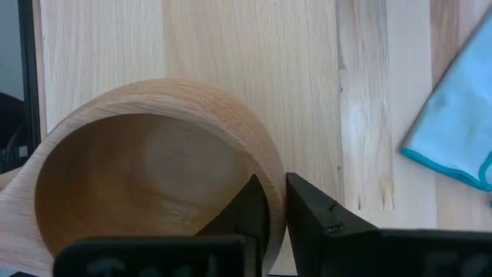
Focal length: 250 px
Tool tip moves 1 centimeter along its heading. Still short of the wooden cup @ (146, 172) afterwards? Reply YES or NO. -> YES
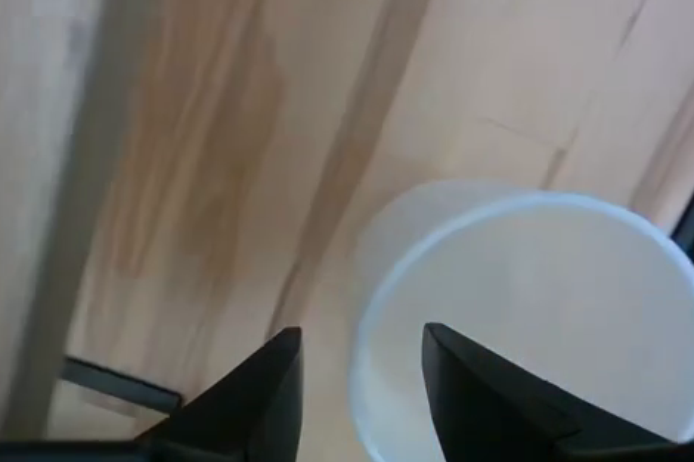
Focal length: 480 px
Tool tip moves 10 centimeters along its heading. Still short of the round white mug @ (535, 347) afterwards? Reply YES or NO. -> NO
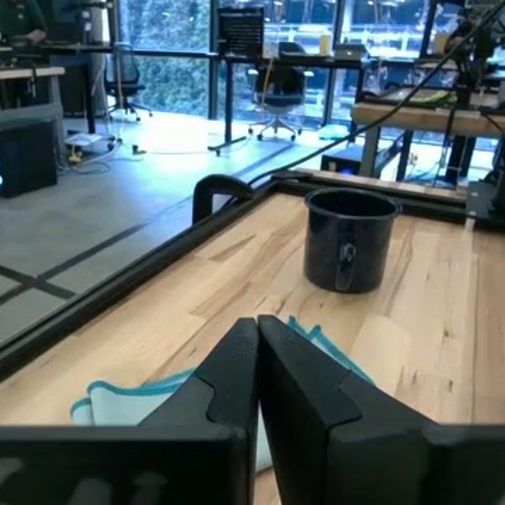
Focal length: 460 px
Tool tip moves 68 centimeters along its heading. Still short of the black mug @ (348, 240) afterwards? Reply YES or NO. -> NO
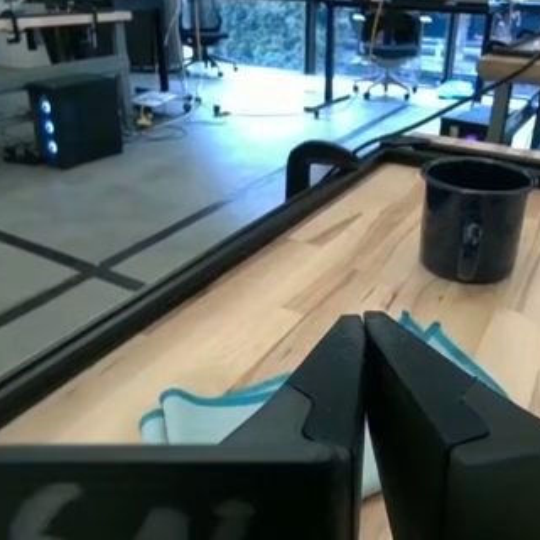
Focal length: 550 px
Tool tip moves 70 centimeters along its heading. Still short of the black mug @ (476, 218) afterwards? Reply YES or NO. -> NO
